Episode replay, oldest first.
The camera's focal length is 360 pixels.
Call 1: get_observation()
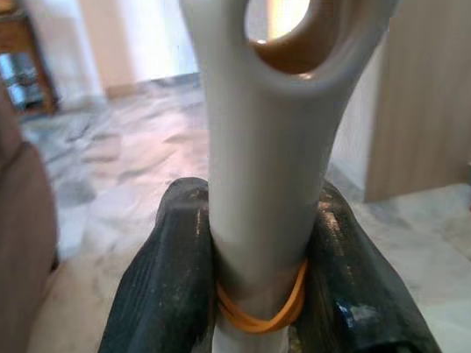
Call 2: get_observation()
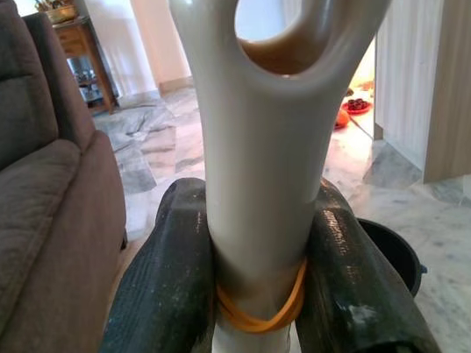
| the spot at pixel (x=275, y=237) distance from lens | 2.5 in |
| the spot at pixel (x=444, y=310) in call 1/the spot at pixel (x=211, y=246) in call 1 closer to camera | the spot at pixel (x=211, y=246) in call 1 |
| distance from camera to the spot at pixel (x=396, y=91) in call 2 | 55.1 in |
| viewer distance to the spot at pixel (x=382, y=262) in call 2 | 2.6 in |
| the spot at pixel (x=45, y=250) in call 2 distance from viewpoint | 26.1 in |
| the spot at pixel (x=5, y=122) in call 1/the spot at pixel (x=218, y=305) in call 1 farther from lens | the spot at pixel (x=5, y=122) in call 1 |
